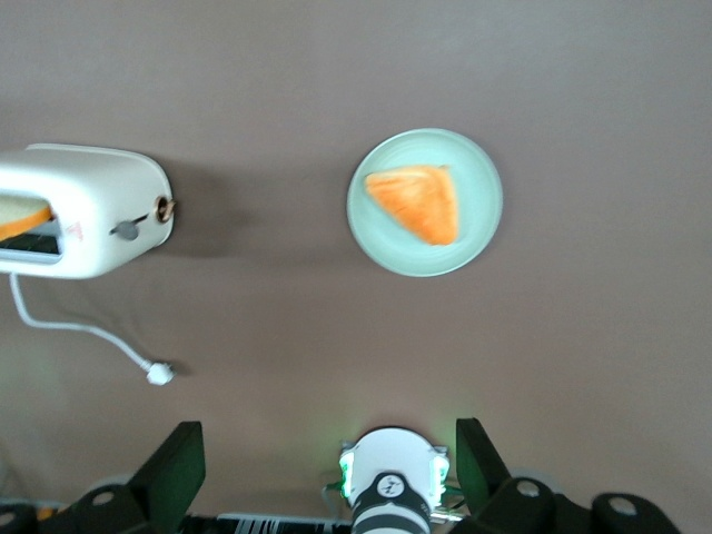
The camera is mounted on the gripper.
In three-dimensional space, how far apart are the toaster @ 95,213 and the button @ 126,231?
Approx. 37mm.
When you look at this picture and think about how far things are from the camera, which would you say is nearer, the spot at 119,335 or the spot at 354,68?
The spot at 354,68.
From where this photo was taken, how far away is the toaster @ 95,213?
Approx. 472mm.
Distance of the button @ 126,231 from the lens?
Approx. 492mm.
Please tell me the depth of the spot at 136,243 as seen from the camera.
Approx. 540mm.
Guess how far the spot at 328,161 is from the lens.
Approx. 580mm.
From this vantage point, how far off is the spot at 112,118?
Approx. 588mm.
